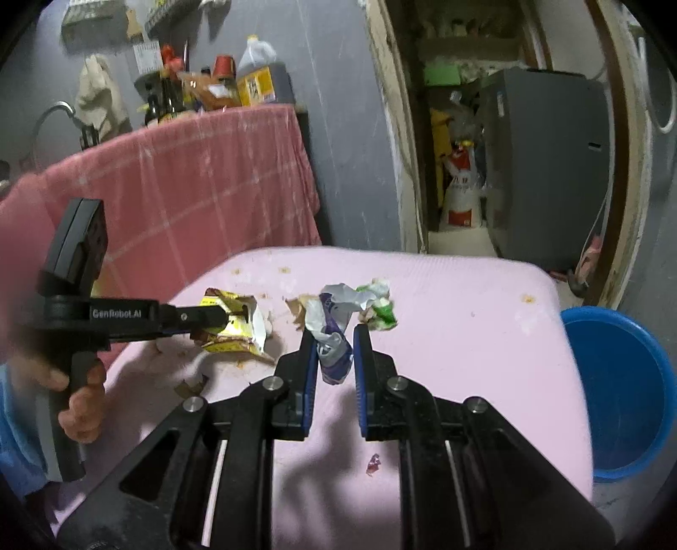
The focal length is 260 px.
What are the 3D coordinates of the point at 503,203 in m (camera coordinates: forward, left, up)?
(0.918, -0.728, 0.278)

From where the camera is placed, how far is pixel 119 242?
24.9 cm

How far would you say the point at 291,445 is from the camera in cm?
12.5

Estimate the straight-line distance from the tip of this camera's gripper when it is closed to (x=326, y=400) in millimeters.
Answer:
56

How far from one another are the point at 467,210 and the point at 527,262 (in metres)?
0.58

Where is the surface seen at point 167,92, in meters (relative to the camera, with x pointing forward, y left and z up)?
(0.508, 0.483, 0.513)

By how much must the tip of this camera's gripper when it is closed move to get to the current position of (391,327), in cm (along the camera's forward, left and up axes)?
(7.9, -4.6, -1.2)

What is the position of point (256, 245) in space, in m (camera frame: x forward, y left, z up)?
(0.494, 0.151, 0.045)

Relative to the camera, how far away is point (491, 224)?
1.19m

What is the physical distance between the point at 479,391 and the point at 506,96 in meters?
0.96

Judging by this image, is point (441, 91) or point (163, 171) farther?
point (441, 91)

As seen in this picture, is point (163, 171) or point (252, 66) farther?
point (252, 66)

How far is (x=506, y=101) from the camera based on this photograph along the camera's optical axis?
61.9 cm

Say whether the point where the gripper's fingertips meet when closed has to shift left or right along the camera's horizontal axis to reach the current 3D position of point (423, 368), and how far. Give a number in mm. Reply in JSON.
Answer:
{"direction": "right", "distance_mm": 61}

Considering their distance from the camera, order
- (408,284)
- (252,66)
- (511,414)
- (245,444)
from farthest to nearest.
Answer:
1. (252,66)
2. (408,284)
3. (511,414)
4. (245,444)

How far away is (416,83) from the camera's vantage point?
1.08m

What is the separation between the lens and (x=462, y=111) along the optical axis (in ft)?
3.85

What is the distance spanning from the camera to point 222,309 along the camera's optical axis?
20.2 centimetres

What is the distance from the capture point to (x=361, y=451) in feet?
0.39

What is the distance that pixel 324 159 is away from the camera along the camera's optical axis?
656mm

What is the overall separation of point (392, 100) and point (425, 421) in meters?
0.65

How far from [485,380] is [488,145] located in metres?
1.33

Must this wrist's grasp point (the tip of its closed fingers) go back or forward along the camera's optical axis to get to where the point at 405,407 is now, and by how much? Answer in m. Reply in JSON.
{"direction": "back", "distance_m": 0.064}

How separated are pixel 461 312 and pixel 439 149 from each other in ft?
4.62

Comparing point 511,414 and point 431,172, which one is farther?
point 431,172

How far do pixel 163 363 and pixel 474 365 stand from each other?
10.70 inches

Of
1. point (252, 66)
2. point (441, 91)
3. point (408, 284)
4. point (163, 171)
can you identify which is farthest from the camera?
point (441, 91)
